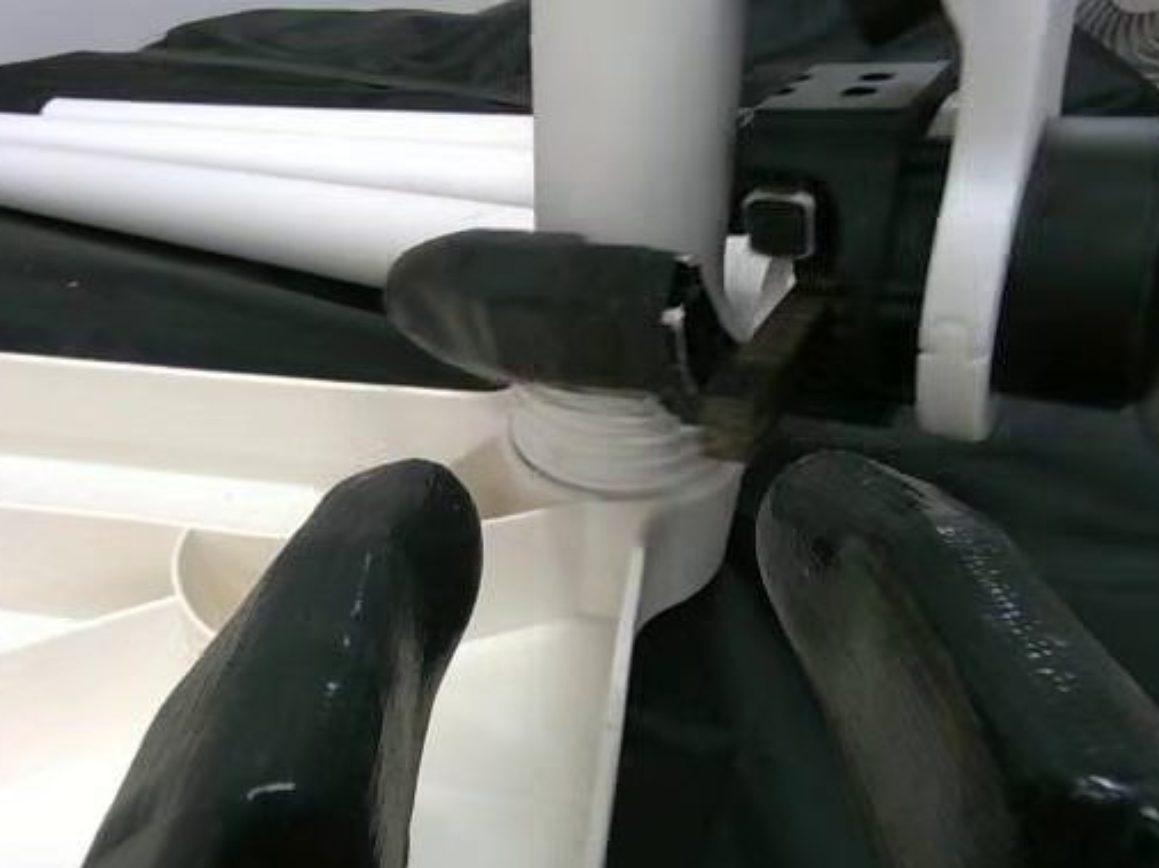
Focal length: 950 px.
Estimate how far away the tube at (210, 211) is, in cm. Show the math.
Physical size ≈ 2.6 cm
Edge pixels: (206, 248), (216, 171)
Size in the image = √((216 - 206)² + (248 - 171)²) = 78 px
Distance from the camera = focal length · physical size / size in the image = 950 · 2.6 / 78 = 31.7 cm
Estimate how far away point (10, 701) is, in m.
0.18
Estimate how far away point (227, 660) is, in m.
0.06
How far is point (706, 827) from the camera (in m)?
0.17
